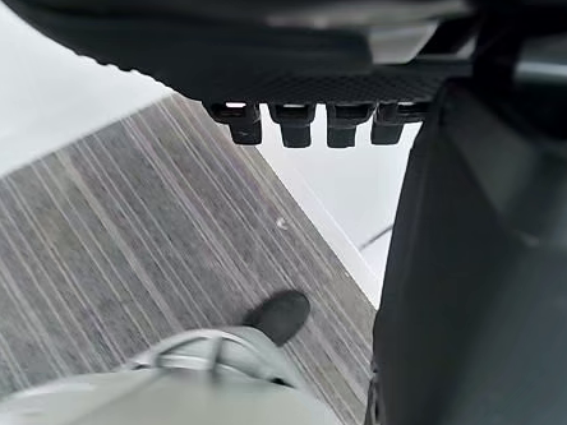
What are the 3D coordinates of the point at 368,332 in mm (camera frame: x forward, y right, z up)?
(655, 149, -207)

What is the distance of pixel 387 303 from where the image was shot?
0.06 meters

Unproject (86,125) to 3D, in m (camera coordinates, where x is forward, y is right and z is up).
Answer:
(0.665, -0.328, 0.146)

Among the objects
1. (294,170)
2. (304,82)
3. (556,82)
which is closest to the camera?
(556,82)

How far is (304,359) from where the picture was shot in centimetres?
63.5

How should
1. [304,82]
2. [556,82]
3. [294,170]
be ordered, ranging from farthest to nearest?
1. [294,170]
2. [304,82]
3. [556,82]

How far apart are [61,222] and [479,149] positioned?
0.72m

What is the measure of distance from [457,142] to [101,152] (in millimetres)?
729

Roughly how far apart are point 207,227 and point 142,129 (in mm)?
215

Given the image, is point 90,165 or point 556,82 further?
point 90,165

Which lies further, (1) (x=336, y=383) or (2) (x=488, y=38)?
(1) (x=336, y=383)

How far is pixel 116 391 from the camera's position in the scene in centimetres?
15.0

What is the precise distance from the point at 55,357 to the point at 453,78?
2.285 feet

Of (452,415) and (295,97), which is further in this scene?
(295,97)

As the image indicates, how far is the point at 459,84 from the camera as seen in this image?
46 millimetres

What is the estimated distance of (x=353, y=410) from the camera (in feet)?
2.05

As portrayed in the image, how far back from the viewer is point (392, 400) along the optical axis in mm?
58

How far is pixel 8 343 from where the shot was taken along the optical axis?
596 millimetres

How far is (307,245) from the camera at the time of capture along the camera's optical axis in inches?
26.90

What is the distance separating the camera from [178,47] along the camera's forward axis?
0.188 feet

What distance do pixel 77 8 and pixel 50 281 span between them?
2.210 ft

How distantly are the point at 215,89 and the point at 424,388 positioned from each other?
61mm

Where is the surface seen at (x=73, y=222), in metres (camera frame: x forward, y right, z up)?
(0.650, -0.339, -0.016)
